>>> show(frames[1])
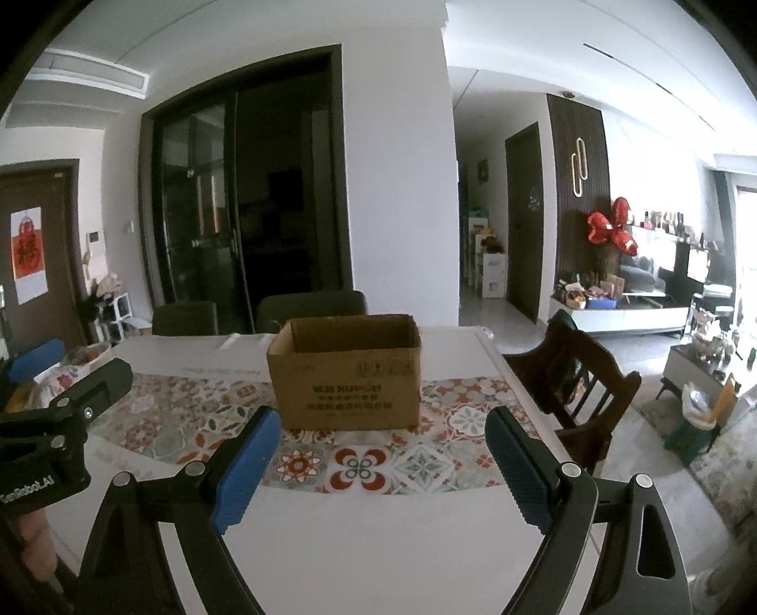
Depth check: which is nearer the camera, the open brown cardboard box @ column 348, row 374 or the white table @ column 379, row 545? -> The white table
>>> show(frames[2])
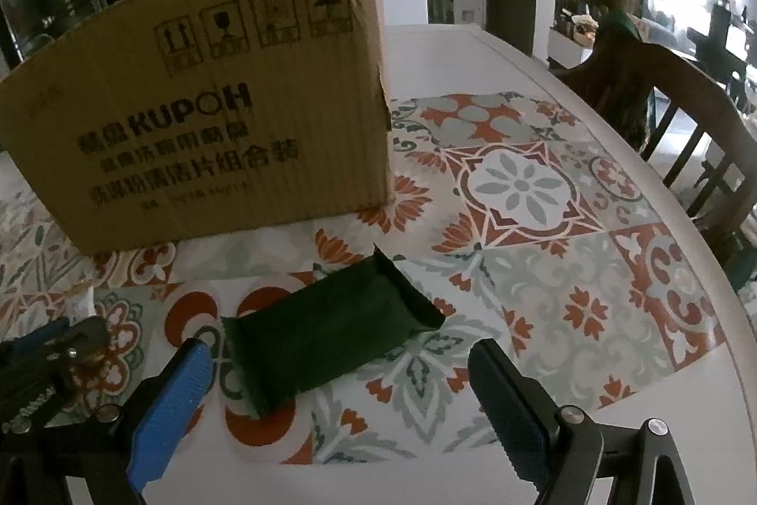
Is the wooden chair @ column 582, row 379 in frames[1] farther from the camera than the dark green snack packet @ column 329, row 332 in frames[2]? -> Yes
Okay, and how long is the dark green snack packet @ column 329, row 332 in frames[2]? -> Approximately 0.087 meters
